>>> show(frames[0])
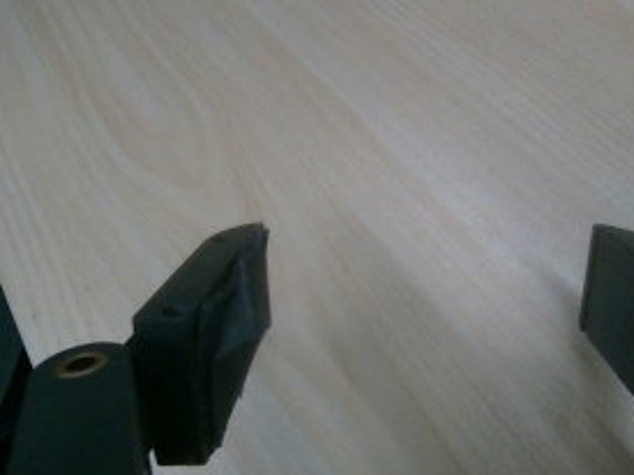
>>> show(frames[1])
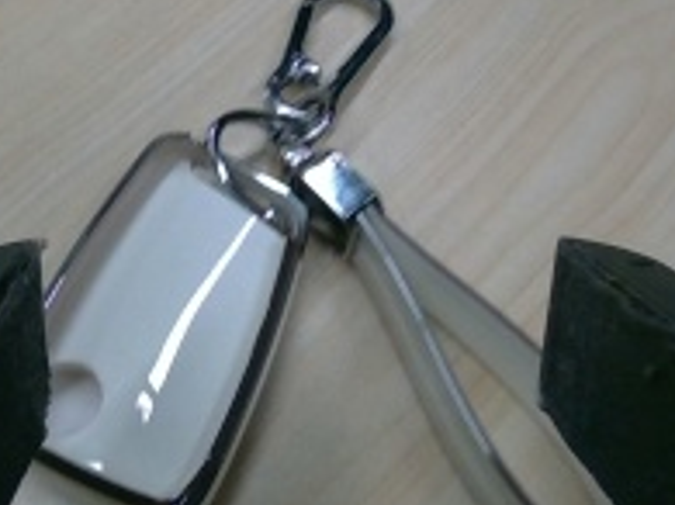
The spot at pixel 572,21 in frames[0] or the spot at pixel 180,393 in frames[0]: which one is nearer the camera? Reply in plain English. That's the spot at pixel 180,393 in frames[0].
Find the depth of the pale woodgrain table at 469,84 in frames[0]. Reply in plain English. 5.5 inches or so.
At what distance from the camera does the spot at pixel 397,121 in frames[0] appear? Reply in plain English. The depth is 5.5 inches.
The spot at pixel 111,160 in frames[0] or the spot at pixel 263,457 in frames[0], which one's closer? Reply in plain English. The spot at pixel 263,457 in frames[0] is closer.
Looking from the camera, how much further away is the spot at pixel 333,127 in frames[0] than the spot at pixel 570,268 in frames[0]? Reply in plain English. About 1.3 inches.
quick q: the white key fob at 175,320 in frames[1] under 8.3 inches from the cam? Yes
